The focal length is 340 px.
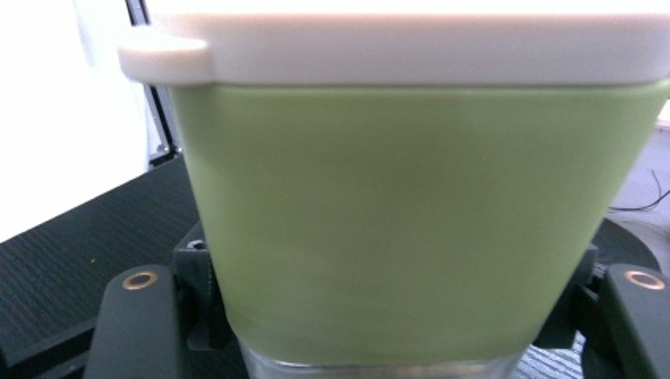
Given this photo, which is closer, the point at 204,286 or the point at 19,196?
the point at 204,286

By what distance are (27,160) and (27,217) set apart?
0.759 ft

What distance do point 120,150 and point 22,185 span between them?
357mm

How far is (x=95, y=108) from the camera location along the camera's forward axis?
4.529ft

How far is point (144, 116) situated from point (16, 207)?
593 mm

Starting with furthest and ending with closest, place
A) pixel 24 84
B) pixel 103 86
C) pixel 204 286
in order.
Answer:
1. pixel 103 86
2. pixel 24 84
3. pixel 204 286

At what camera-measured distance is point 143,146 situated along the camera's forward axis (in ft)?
5.17

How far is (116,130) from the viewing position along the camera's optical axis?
1466 mm

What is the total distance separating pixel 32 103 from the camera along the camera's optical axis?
125.4 centimetres

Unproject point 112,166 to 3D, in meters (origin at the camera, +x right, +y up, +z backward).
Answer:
(-0.968, 0.097, -1.491)

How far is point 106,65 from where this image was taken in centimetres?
137.0

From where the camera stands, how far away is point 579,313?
0.237 feet

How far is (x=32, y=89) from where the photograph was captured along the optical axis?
1.24m

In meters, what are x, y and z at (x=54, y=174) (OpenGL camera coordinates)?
(-1.116, 0.057, -1.357)

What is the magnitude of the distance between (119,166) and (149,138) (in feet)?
0.66

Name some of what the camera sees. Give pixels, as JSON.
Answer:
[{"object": "green container", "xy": [411, 229]}]

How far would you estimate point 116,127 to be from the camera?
146.4 cm

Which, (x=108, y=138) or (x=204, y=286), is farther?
(x=108, y=138)
